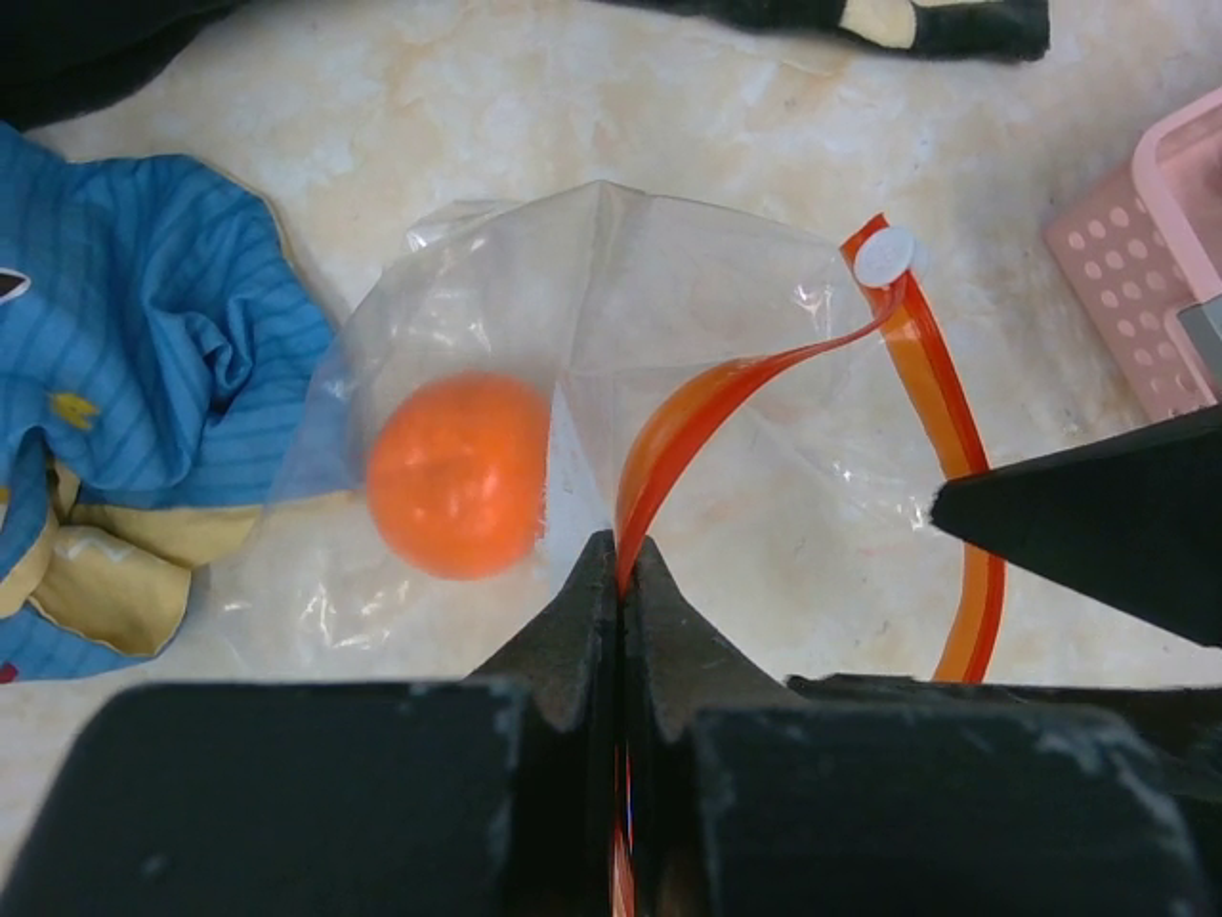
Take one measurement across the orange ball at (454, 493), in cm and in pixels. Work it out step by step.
Actual size ~ 8.3 cm
Opposite edges: (449, 577), (462, 373)
Apparent size = sqrt((462 - 449)**2 + (577 - 373)**2) = 204 px
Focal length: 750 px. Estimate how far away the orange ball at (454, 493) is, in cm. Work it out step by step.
Distance from the camera = focal length * actual size / apparent size = 750 * 8.3 / 204 = 30.5 cm
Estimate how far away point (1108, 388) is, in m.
0.344
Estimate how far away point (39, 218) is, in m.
0.312
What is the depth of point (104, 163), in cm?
34.6
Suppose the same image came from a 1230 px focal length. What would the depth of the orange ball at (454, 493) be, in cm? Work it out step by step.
Distance from the camera = focal length * actual size / apparent size = 1230 * 8.3 / 204 = 50.0 cm
